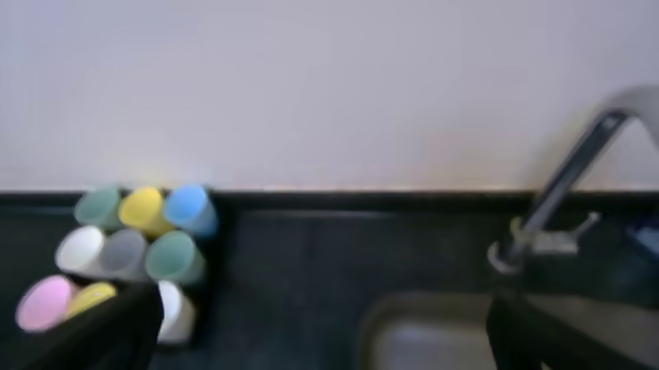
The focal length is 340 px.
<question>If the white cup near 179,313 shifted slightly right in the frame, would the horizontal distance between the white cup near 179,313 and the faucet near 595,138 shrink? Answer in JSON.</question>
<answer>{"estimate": "yes"}</answer>
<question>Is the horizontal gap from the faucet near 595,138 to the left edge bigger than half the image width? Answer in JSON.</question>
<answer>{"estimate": "yes"}</answer>
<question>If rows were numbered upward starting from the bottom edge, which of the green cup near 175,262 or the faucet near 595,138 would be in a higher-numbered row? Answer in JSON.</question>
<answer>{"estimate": "the faucet"}</answer>
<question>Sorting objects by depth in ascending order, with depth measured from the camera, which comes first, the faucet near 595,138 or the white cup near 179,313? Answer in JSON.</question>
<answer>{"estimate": "the faucet"}</answer>
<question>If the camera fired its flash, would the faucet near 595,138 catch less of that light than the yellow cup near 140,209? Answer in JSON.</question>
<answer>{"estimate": "no"}</answer>
